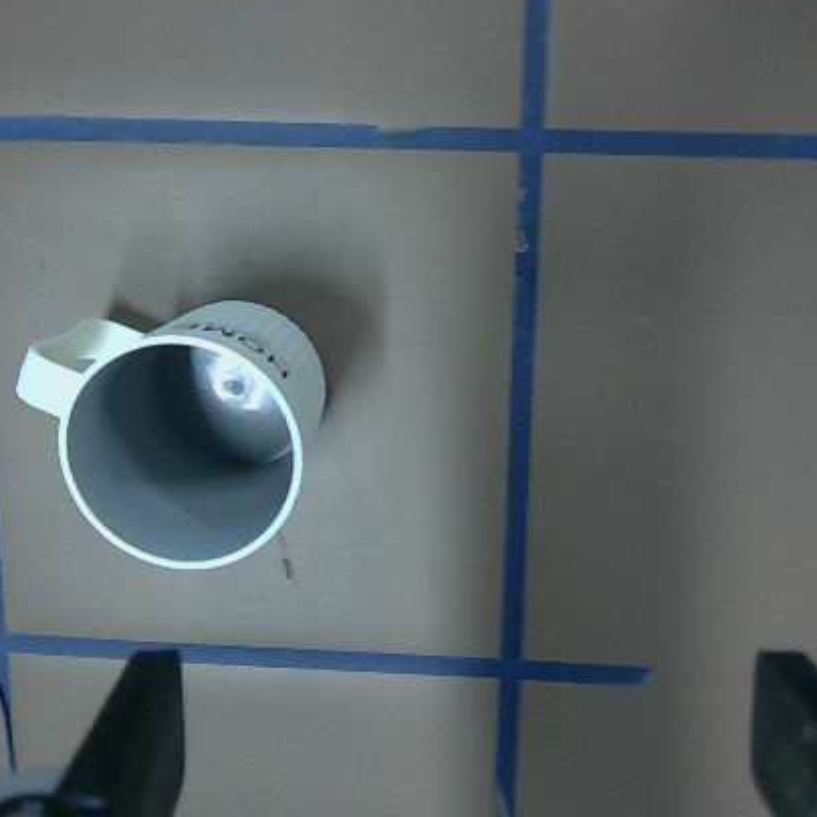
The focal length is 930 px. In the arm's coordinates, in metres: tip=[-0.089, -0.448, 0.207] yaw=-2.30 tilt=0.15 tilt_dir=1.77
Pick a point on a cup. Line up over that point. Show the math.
Cup: pixel (188, 418)
Spot straight below the gripper: (467, 364)
Gap right in the image ≈ -0.110 m
Gap up in the image ≈ -0.021 m
Image right, in the arm's axes = (cos(yaw), sin(yaw)) = (cos(-2.30), sin(-2.30)) = (-0.666, -0.746)
Image up, in the arm's axes = (-sin(yaw), cos(yaw)) = (0.746, -0.666)
Move = gap right × image right + gap up × image up = -0.110 × (-0.666, -0.746) + (-0.021) × (0.746, -0.666) = (0.058, 0.096) m
New position = tip + move = (-0.089, -0.448) + (0.058, 0.096) = (-0.031, -0.352) m
Length of the move = √(0.058² + 0.096²) = 0.112 m
Lined up before moving (within 0.02 m)? 0.112 ≥ 0.02, so no
